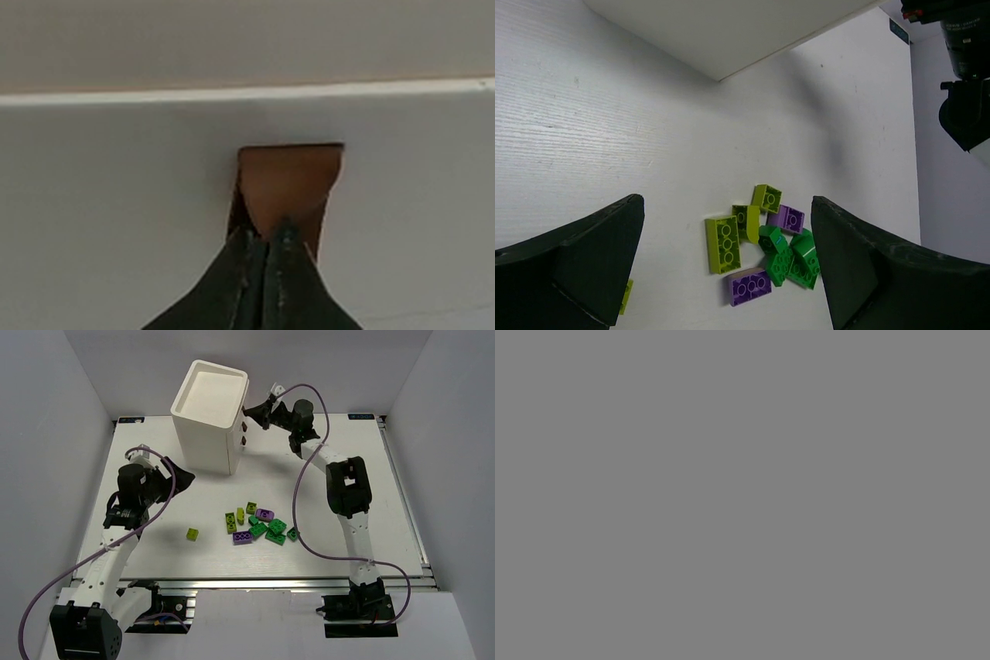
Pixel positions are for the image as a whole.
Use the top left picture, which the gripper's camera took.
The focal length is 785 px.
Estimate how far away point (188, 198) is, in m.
0.145
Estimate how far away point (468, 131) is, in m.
0.148
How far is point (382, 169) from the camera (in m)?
0.150
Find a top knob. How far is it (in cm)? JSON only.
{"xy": [292, 177], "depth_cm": 14.0}
